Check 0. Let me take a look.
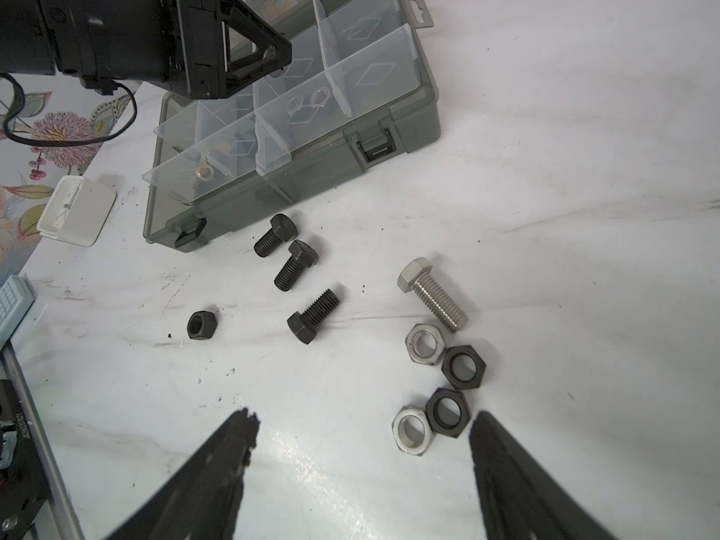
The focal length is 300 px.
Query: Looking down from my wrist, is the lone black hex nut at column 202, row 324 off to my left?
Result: yes
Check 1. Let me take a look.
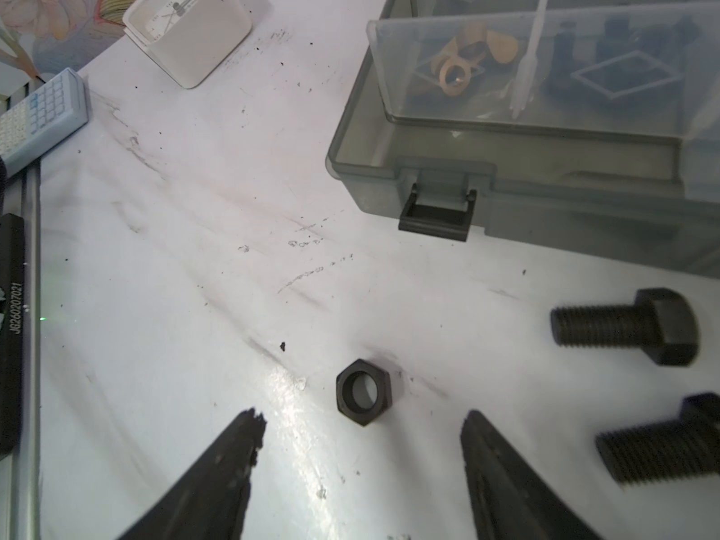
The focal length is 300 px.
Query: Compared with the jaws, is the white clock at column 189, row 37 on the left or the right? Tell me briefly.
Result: That's left.
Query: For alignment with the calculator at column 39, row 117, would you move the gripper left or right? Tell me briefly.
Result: The answer is left.
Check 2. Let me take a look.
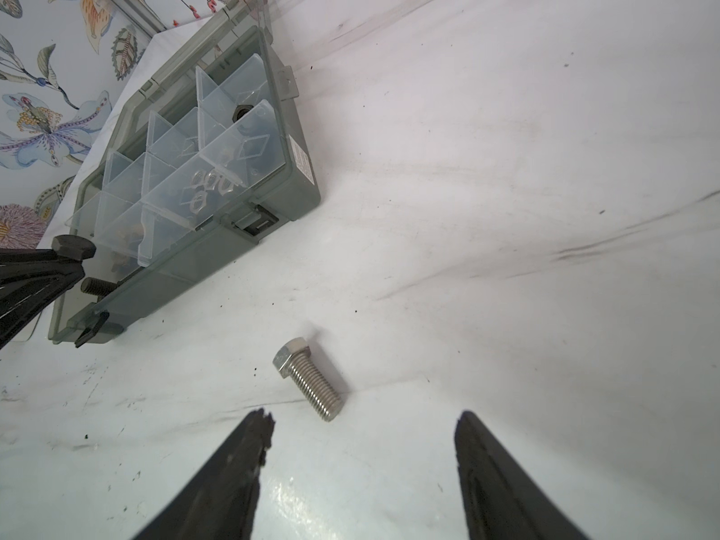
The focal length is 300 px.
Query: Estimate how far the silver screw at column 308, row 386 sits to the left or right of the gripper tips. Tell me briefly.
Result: Something like 28 millimetres left.
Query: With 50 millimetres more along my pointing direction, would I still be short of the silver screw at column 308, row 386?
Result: yes
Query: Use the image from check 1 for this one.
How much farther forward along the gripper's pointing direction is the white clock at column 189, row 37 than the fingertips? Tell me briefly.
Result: That'd be 235 millimetres.
